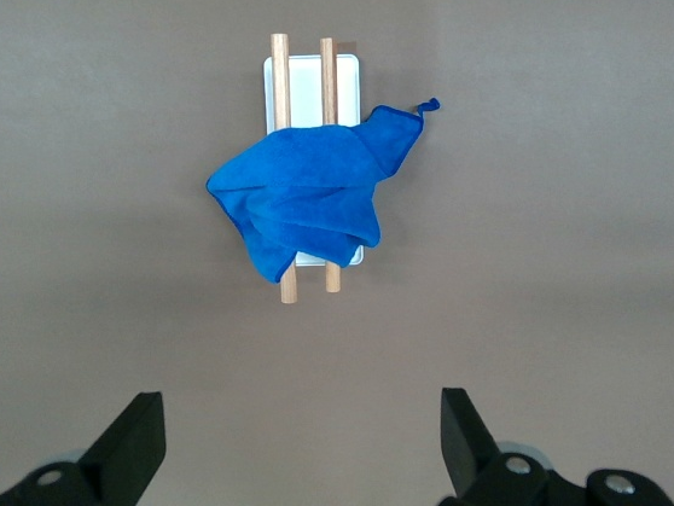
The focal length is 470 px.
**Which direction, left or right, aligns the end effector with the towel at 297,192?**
Left.

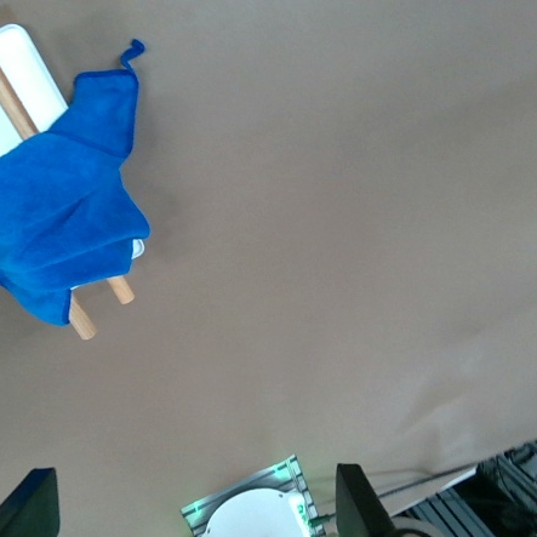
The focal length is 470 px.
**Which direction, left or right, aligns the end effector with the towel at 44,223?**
Left.

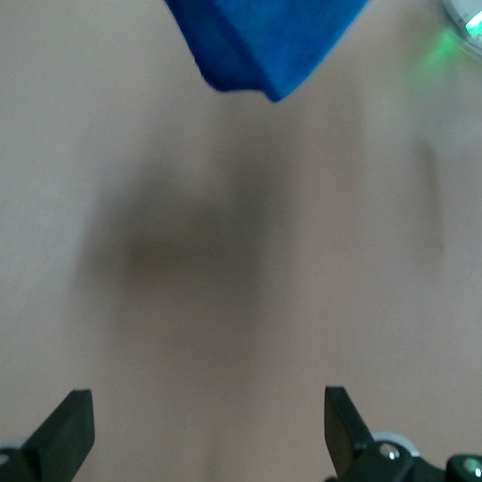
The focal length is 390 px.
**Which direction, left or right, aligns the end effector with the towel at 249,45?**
Right.

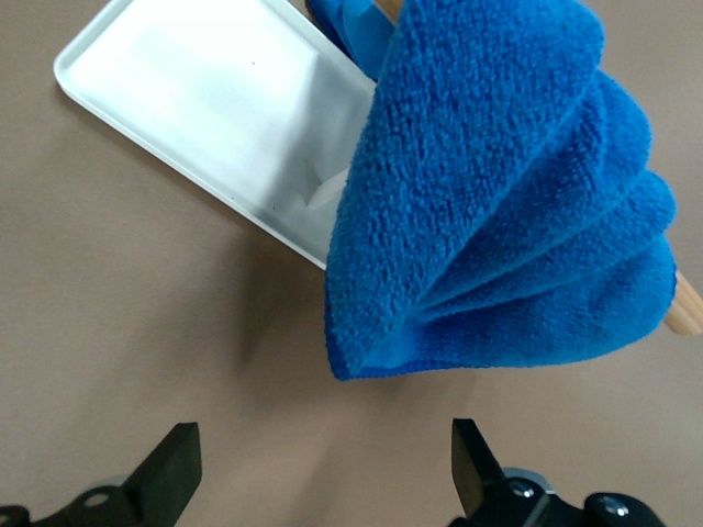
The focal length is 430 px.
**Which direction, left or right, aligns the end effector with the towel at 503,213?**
Right.

